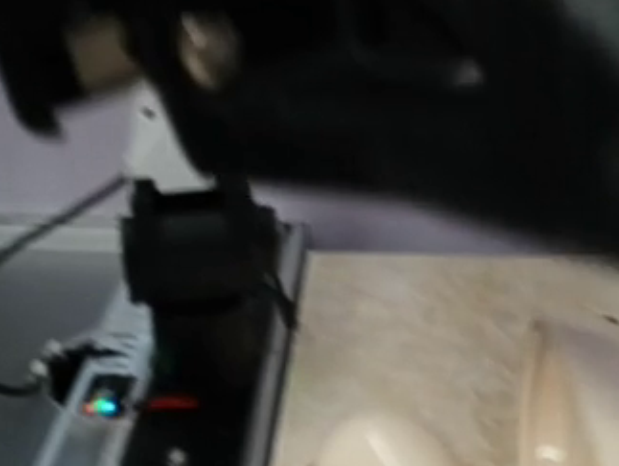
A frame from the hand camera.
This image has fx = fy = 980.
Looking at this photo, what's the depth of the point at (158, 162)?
approximately 52.5 cm
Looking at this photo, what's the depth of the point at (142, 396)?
approximately 60.5 cm
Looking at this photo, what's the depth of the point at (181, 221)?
approximately 53.3 cm
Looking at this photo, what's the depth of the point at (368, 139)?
approximately 8.1 cm
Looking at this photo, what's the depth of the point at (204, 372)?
approximately 59.2 cm
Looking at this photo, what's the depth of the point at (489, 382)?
approximately 61.9 cm
